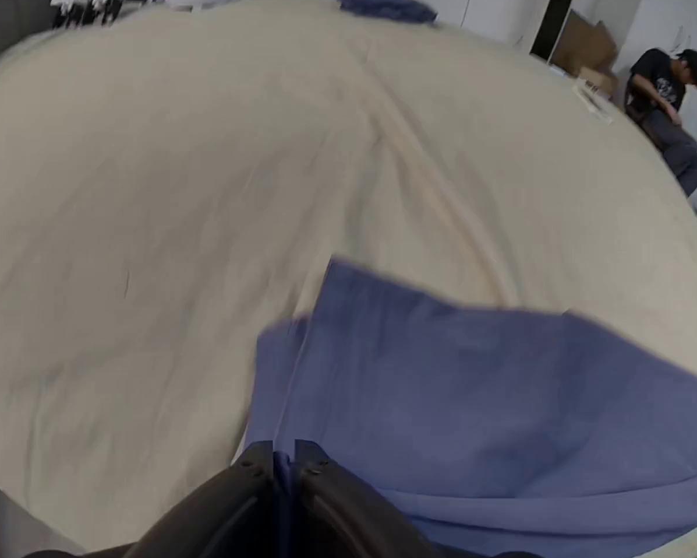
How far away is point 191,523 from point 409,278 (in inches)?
7.22

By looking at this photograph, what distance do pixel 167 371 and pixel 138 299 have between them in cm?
5.1

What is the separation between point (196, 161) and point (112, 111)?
0.162 m

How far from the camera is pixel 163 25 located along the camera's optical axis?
0.457 metres

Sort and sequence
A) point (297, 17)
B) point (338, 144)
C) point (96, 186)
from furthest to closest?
point (297, 17) > point (338, 144) > point (96, 186)

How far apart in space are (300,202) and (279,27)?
0.459m

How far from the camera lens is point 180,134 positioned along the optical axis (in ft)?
0.843

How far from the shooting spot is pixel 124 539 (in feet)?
0.331

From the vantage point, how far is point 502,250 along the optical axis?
0.249 m

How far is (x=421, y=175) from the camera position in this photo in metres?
0.275

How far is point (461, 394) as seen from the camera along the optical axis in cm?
16.5

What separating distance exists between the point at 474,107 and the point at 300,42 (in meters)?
0.271

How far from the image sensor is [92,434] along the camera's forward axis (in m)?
0.123

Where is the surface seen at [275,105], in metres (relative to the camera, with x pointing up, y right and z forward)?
(0.177, -0.067, 0.301)

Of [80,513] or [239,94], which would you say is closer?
[80,513]

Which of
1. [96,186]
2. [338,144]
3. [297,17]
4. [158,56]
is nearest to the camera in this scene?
[96,186]

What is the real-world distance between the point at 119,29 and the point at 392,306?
0.792 meters

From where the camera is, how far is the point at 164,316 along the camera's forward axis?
16.7 centimetres

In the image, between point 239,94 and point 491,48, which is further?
point 491,48

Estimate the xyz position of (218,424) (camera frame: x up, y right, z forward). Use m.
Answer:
(-0.072, -0.063, 0.144)

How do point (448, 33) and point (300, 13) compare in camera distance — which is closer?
point (300, 13)

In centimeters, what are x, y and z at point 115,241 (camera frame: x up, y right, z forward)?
(2.8, -15.6, 18.6)

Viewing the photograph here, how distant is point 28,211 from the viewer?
0.184 metres
